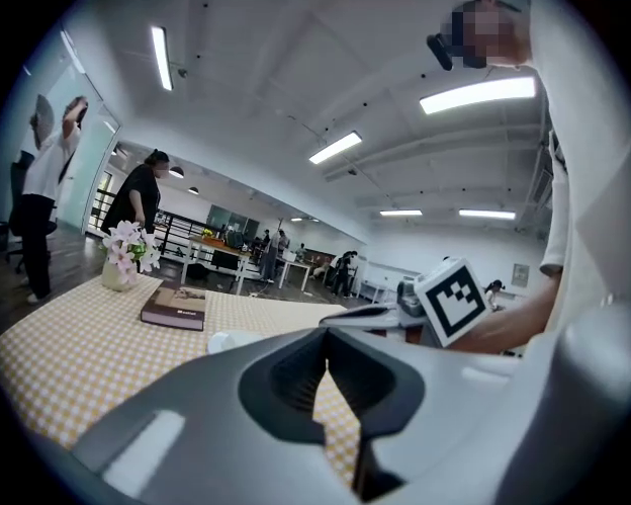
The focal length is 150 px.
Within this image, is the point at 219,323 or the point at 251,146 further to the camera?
the point at 251,146

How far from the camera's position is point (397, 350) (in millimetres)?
64

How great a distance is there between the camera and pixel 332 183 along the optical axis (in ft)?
14.13

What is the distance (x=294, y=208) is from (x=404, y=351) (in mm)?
4121

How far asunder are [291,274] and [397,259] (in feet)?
11.81

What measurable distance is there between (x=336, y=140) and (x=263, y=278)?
9.452 ft

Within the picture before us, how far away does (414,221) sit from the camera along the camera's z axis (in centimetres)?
458.1

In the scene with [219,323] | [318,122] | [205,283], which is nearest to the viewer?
[219,323]

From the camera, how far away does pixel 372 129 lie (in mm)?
2295

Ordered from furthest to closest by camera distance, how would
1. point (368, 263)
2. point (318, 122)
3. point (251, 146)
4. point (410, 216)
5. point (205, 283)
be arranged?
point (368, 263), point (410, 216), point (251, 146), point (318, 122), point (205, 283)

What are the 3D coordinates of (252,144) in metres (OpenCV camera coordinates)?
(-1.432, -2.422, 2.882)

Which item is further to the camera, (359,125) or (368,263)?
(368,263)

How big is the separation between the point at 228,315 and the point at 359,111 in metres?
3.27

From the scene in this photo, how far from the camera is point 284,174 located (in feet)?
11.45

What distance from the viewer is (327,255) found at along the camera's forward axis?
18.080 feet

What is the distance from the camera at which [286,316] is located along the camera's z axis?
0.61 meters

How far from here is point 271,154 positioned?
3.18 meters

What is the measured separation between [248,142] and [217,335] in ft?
12.64

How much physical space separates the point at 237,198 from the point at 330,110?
3.74 meters

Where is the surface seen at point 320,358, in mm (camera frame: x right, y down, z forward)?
(3, 75, 96)

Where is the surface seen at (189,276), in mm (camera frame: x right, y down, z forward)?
(-2115, 406, 2155)

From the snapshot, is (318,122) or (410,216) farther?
(410,216)

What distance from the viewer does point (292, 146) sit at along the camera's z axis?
3.29 metres
